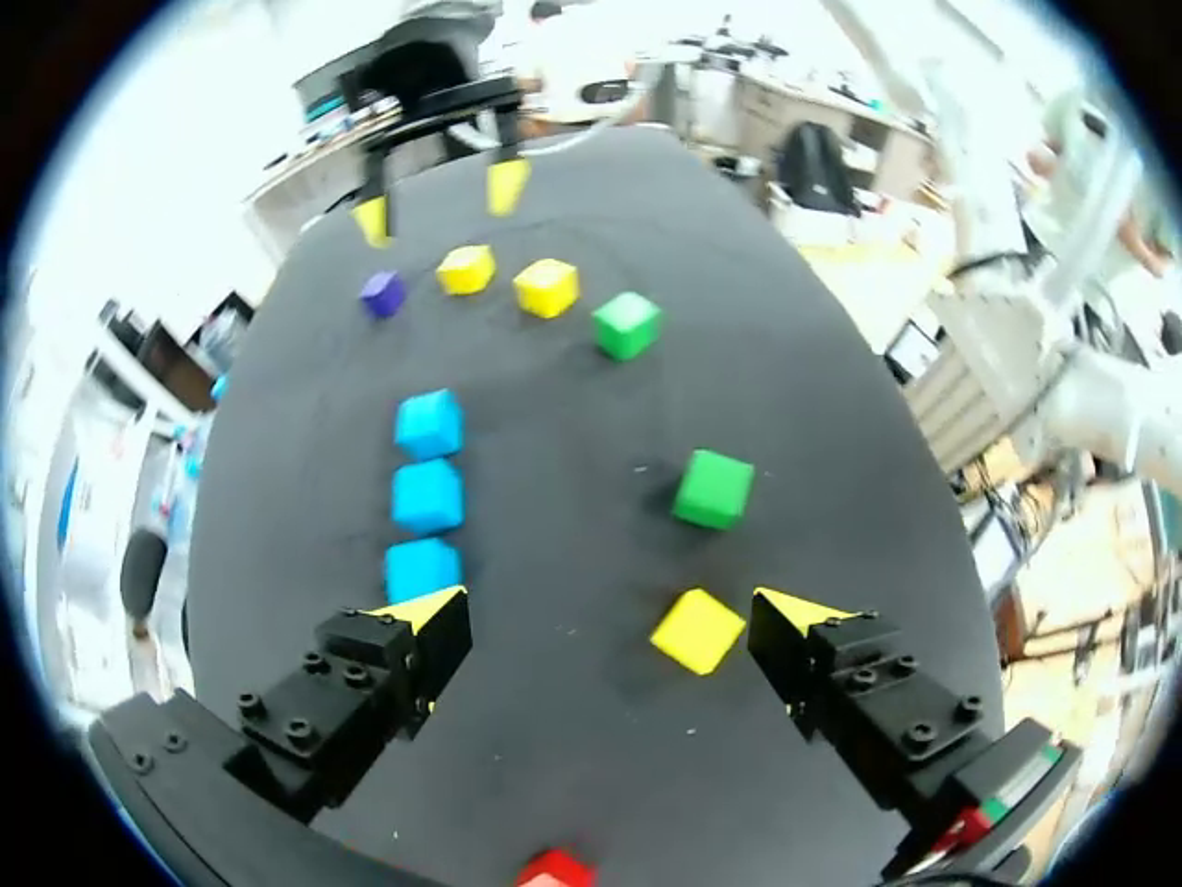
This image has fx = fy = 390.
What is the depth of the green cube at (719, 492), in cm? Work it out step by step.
Actual size ≈ 3.4 cm
Opposite edges: (681, 480), (744, 501)
Size in the image = √((744 − 681)² + (501 − 480)²) = 66 px
Distance from the camera = focal length × actual size ÷ size in the image = 390 × 3.4 ÷ 66 = 20.1 cm
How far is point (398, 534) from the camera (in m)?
0.217
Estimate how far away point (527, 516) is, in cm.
22.0
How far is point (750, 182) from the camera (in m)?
1.460
